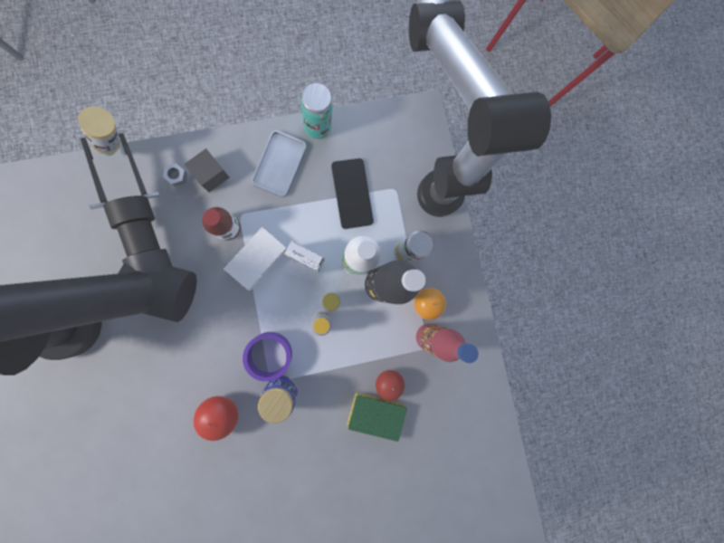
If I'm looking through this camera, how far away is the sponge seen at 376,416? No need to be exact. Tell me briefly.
Depth: 79 cm.
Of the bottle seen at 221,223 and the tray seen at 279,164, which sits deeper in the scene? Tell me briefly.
The tray, I'd say.
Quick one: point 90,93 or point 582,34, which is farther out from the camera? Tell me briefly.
Probably point 582,34.
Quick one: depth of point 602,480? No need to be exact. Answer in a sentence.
I'd estimate 172 cm.
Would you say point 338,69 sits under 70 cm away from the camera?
No
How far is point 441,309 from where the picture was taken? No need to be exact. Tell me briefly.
78 cm, roughly.
